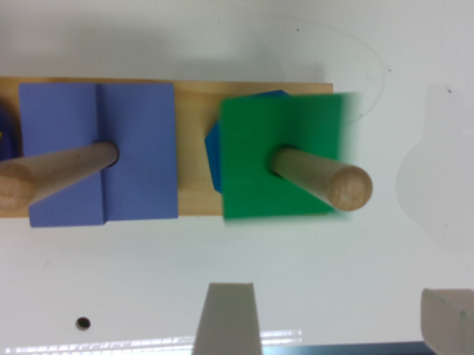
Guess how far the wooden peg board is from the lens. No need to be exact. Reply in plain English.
The depth of the wooden peg board is 287 mm.
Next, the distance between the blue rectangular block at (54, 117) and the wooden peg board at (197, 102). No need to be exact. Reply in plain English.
The direct distance between the blue rectangular block at (54, 117) and the wooden peg board at (197, 102) works out to 85 mm.
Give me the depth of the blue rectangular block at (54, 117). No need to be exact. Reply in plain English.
The camera depth at the blue rectangular block at (54, 117) is 245 mm.
